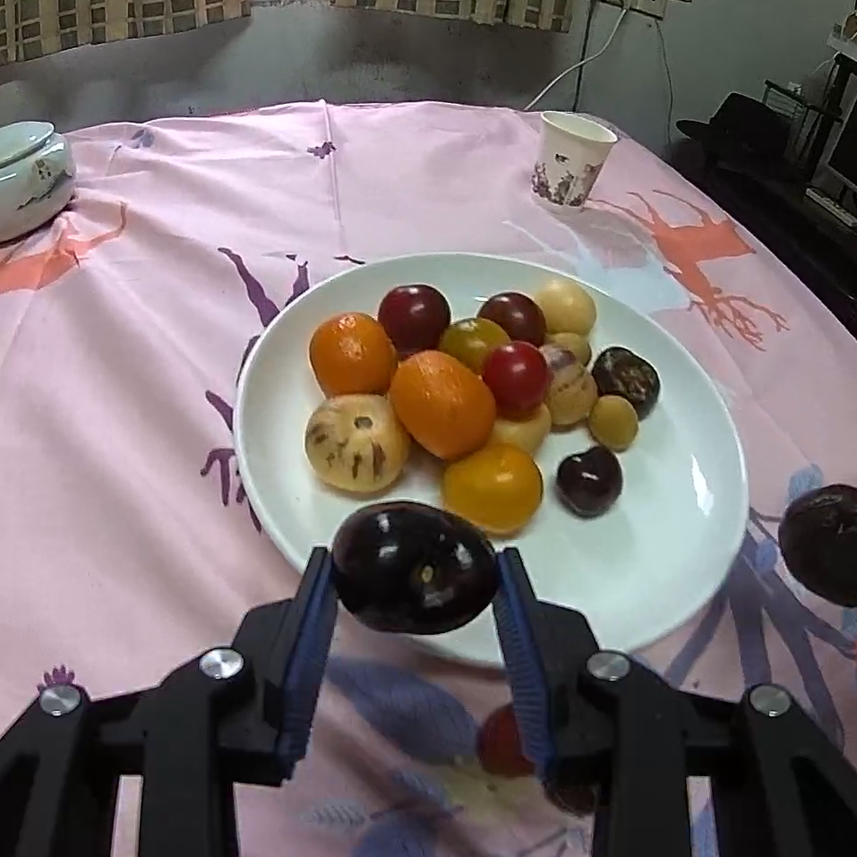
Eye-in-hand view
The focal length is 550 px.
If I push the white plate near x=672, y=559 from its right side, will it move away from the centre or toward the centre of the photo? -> toward the centre
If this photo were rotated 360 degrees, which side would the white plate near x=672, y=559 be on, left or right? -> right
